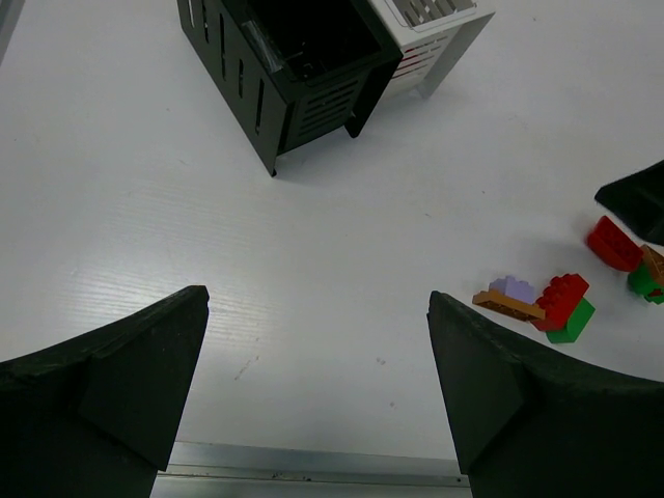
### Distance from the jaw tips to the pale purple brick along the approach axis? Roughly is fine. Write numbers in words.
One hundred forty-nine millimetres.

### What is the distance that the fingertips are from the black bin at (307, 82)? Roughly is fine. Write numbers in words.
One hundred ninety-five millimetres.

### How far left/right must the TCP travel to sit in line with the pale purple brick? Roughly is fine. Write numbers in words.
Right by one hundred eighty-five millimetres.

